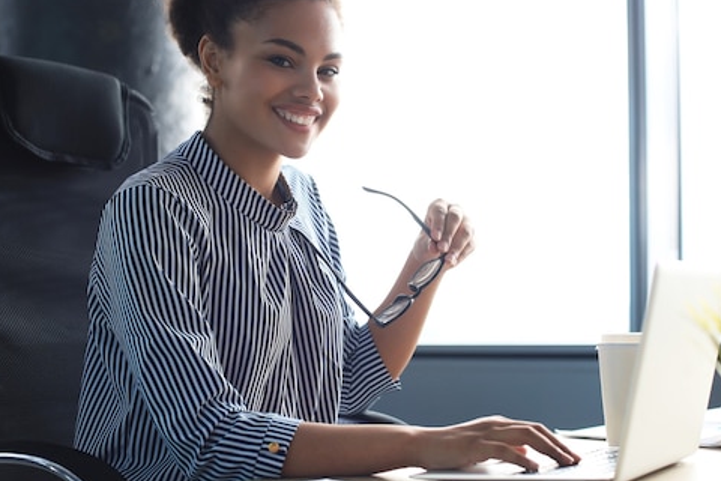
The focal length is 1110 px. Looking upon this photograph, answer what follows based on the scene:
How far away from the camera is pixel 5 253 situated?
186 cm

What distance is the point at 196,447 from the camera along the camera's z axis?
4.30 feet

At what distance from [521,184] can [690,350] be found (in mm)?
1634

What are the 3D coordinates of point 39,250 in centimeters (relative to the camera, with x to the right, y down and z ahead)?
(-55, 2, 190)

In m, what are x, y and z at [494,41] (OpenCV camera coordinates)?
(0.35, -0.51, 2.84)

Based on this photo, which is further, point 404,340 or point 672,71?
point 672,71

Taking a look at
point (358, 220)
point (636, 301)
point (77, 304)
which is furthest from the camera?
point (358, 220)

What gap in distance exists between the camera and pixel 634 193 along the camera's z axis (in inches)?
103

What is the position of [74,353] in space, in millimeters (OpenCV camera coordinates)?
(-486, 192, 1896)

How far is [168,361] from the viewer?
1353 mm

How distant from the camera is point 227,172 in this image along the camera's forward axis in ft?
5.47

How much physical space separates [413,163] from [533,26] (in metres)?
0.49

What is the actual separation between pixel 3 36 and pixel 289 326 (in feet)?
5.37

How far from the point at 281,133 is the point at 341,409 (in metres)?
0.49

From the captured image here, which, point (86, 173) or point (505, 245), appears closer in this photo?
point (86, 173)

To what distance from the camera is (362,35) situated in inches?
121

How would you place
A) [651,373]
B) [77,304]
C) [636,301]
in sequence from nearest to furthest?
[651,373], [77,304], [636,301]

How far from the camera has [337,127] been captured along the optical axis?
10.3 ft

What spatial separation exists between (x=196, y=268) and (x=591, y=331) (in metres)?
1.42

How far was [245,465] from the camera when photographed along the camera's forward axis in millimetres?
1271

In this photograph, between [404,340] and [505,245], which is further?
[505,245]

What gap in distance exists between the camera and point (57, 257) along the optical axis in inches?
75.9

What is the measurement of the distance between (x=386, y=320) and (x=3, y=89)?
2.46 feet
